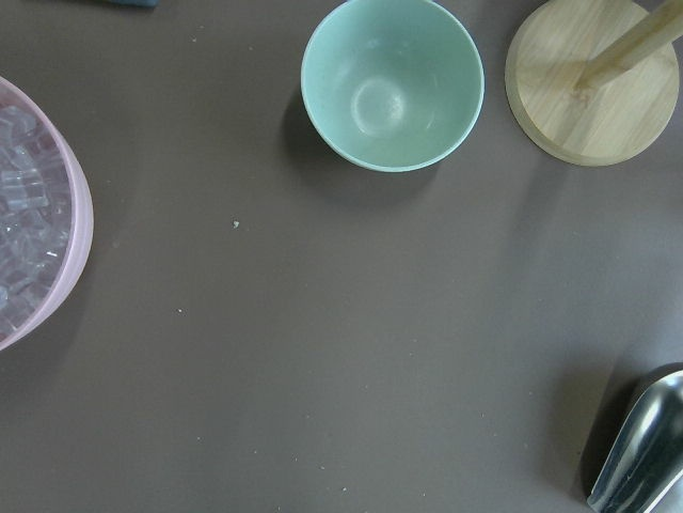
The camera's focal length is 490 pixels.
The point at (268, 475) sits 39.5 cm from the camera.
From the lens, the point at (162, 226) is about 40.1 cm away.
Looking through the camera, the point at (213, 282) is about 40.0 cm away.
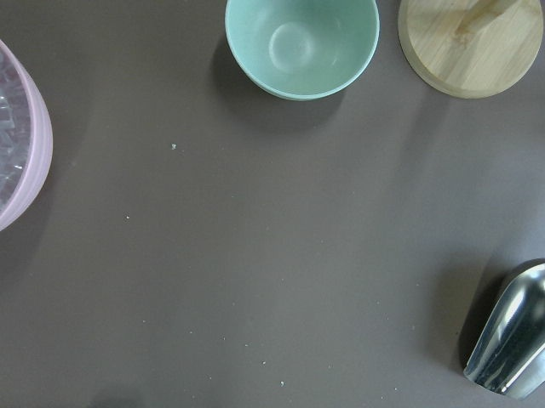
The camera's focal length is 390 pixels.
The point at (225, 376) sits 38.5 cm from the camera.
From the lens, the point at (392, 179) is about 40.0 cm away.
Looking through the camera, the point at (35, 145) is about 29.3 cm away.
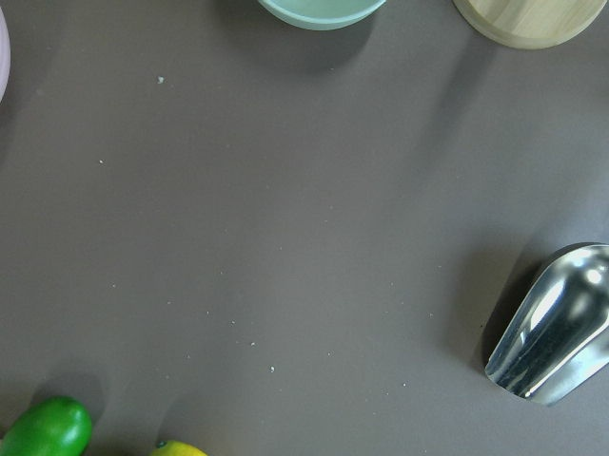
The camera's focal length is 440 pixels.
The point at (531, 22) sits 36.6 cm from the camera.
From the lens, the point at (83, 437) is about 33.7 cm away.
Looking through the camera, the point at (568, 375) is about 36.4 cm away.
